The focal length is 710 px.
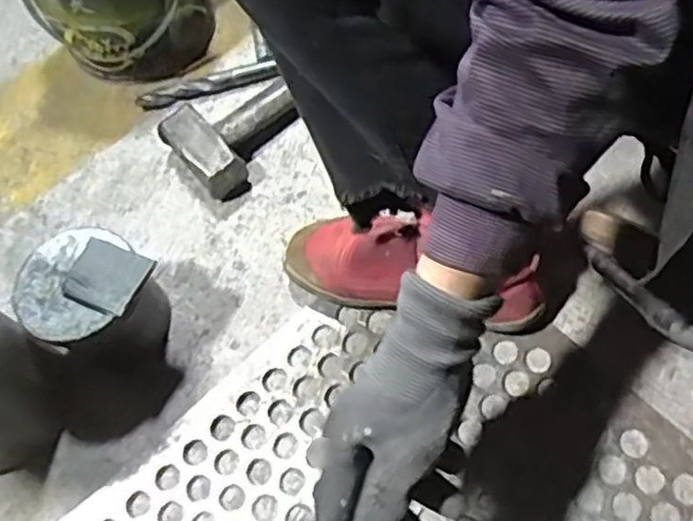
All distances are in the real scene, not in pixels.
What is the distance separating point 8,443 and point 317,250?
0.889 feet

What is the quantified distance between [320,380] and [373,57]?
0.291 metres

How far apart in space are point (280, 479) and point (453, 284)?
10.63 inches

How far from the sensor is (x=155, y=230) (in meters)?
0.668

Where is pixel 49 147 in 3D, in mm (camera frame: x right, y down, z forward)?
(-287, -111, 714)

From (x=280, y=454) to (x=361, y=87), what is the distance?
0.995 feet

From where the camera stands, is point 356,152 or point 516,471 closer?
point 356,152

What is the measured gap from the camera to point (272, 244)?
649 millimetres

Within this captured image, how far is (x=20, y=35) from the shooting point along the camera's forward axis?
0.771 metres

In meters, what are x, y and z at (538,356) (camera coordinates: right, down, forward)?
(0.156, 0.077, 0.569)

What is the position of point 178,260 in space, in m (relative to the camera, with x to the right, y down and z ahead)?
(-0.149, -0.002, 0.653)

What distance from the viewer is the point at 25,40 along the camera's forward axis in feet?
2.533

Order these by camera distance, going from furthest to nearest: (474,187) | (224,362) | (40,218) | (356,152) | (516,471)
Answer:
(40,218)
(224,362)
(516,471)
(356,152)
(474,187)

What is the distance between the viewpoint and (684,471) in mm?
513

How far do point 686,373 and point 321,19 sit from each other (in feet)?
1.293

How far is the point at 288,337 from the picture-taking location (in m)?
0.610

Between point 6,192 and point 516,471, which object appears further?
point 6,192

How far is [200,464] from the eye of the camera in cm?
57.5

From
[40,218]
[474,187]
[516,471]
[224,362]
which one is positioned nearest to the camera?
[474,187]

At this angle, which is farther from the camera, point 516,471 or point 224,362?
point 224,362

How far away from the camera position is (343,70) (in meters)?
0.396

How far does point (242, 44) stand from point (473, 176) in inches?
18.60

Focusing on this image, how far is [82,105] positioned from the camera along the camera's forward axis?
73.4cm
